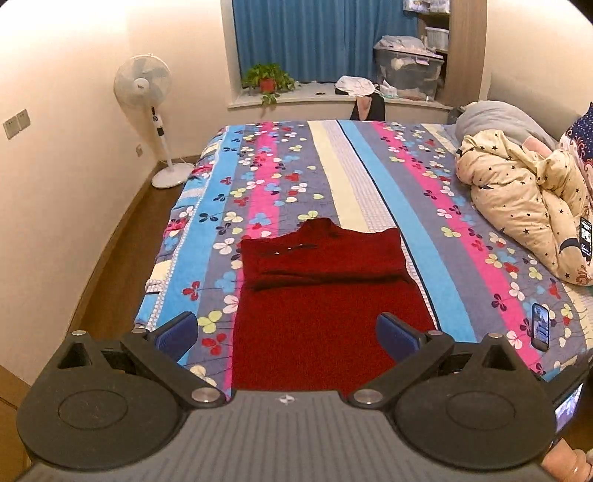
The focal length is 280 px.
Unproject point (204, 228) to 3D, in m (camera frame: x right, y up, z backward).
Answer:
(-0.289, 0.067, -0.920)

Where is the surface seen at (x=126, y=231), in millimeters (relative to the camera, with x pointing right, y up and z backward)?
(-1122, 118, -1690)

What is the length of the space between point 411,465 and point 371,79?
2.918 meters

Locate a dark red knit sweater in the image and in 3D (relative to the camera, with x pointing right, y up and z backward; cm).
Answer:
(326, 297), at (9.7, -12.2, -68.2)

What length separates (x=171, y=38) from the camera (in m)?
1.489

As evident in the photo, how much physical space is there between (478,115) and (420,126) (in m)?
0.704

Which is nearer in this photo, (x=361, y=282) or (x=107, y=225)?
(x=361, y=282)

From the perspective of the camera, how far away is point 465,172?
3.087 feet

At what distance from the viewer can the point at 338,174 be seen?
115.2cm

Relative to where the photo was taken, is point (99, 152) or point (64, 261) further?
point (99, 152)

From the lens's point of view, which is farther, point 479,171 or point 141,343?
point 479,171

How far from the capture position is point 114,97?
1456mm

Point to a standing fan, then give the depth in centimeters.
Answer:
[143, 79], 143.7 centimeters

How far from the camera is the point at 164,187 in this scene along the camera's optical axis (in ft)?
6.596

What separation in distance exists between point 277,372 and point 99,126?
178.7 centimetres

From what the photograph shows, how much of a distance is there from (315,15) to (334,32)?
0.243 metres

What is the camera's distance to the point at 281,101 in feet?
6.491

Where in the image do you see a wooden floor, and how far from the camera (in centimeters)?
[122, 241], 162.3 centimeters

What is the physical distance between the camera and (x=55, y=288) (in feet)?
3.317

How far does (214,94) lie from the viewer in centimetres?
188.1
